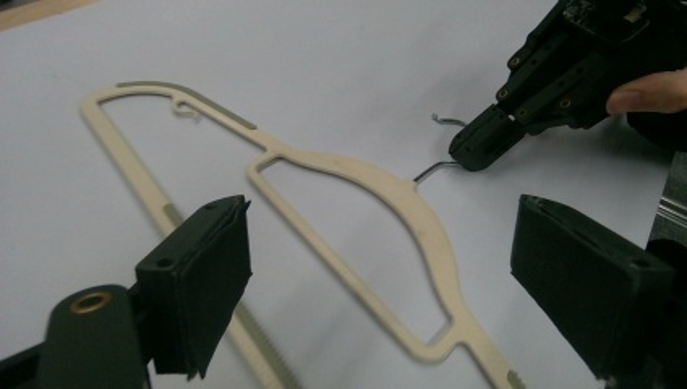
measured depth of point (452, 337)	16.3 cm
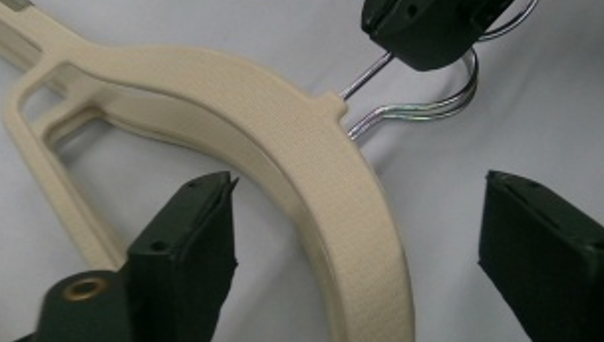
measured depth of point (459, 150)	15.5 cm
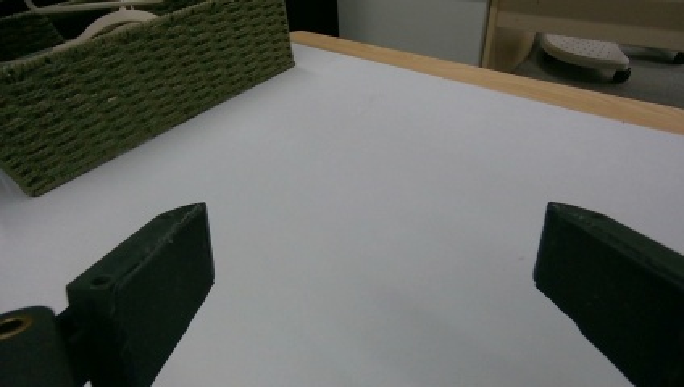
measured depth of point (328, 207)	30.5 cm
